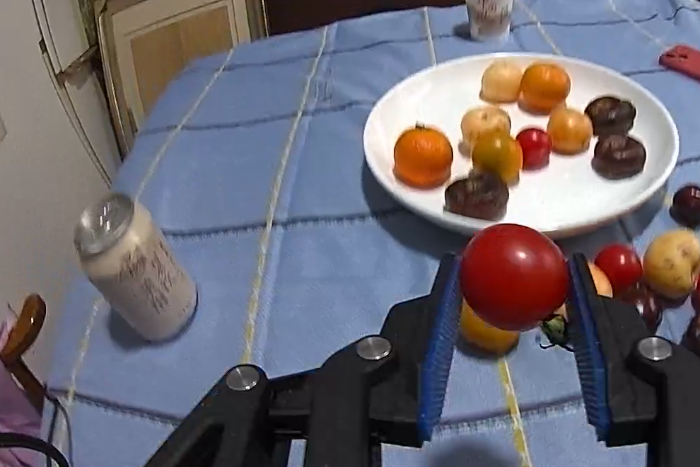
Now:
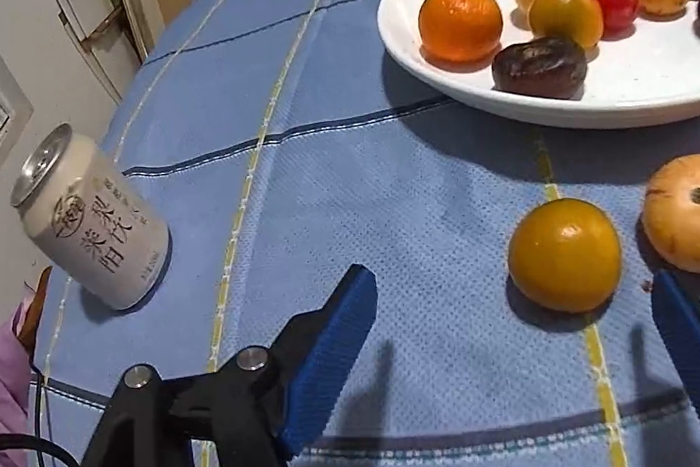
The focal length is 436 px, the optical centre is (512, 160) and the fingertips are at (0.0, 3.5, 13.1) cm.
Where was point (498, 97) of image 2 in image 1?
[447, 218]
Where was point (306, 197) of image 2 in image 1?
[308, 271]
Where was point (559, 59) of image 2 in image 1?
[489, 192]
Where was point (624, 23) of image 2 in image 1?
[539, 160]
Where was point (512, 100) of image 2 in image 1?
[457, 221]
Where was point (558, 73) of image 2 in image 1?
[488, 204]
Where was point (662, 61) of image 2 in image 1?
[565, 188]
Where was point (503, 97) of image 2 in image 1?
[451, 219]
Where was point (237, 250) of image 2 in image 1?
[259, 304]
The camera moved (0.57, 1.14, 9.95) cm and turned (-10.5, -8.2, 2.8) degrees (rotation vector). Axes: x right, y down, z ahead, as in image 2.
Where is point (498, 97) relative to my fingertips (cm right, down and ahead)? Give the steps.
Match in image 1: (447, 218)
Lens distortion: small
Without the rotation = (447, 218) rotated by (10.5, 8.2, -2.8) degrees = (511, 139)
Parallax in y = 139 - 97 = 42 px
Pixels from centre = 139 - 160 = -21 px
Depth = (focal length * move down - pixels from centre * move ahead) / parallax = (436 * 1.14 - (-21) * 9.95) / 42 = (497.04 - (-208.95)) / 42 = 705.99 / 42 = 16.8 cm
Right of the camera = (x - centre x) * depth / focal length = (498 - 512) * 16.8 / 436 = -0.5 cm
Down from the camera = (y - centre y) * depth / focal length = (97 - 160) * 16.8 / 436 = -2.4 cm
From the fingertips = (right, down, depth) - fingertips = (-0.5, -2.4, 16.8) - (0.0, 3.5, 13.1) = (-0.5, -5.9, 3.7) cm
Would the fingertips close on that exact spot? no
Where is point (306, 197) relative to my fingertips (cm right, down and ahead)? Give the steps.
Match in image 1: (308, 271)
Lens distortion: too large to triangulate
Estimated depth ≈ 19.4 cm
Right of the camera ≈ -10.0 cm
Down from the camera ≈ 1.8 cm
From the fingertips = (right, down, depth) - fingertips = (-10.0, 1.8, 19.4) - (0.0, 3.5, 13.1) = (-10.0, -1.7, 6.3) cm
Would the fingertips close on that exact spot? no
